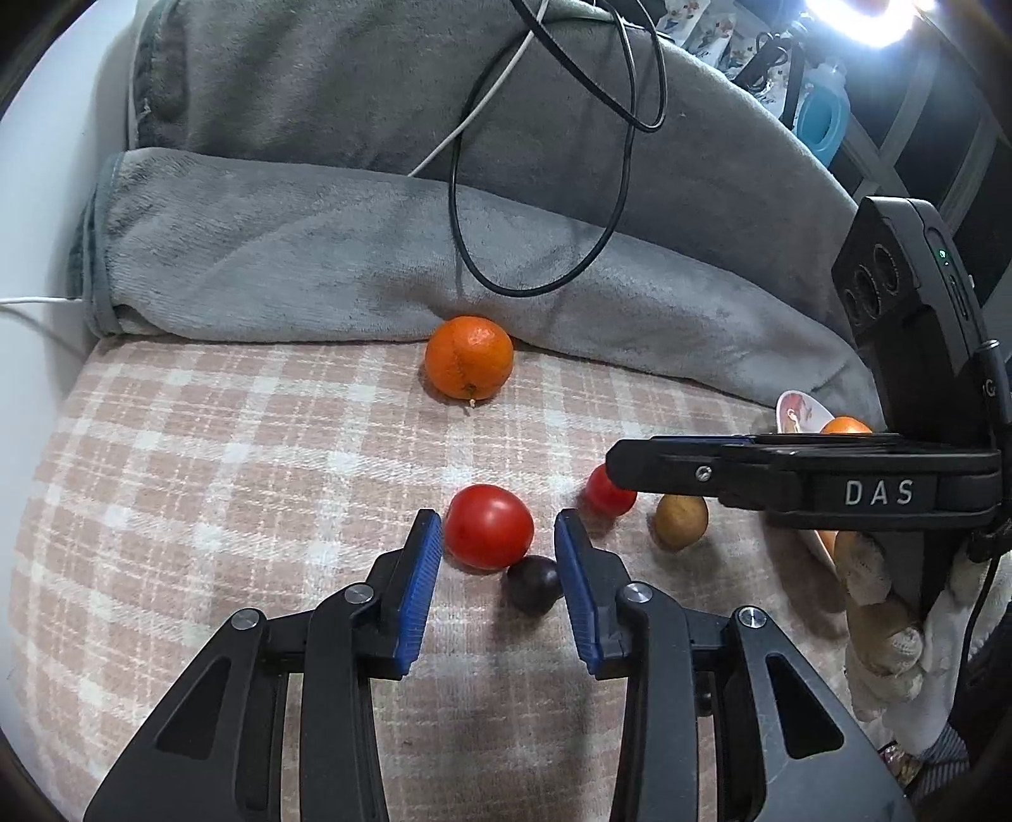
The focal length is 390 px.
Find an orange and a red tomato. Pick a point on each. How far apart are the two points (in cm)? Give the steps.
Orange: at (468, 355), depth ≈ 16.5 cm
Red tomato: at (486, 526), depth ≈ 12.9 cm
Gap across the image ≈ 6.5 cm
Depth gap = 16.5 - 12.9 = 3.6 cm
Straight-line distance = √(gap across the image² + depth gap²) = √(6.5² + 3.6²) = 7.4 cm
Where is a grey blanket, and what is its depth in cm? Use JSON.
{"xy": [195, 246], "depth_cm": 13.6}
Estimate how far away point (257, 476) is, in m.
0.13
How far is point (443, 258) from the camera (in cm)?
17.6
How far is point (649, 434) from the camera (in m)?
0.21
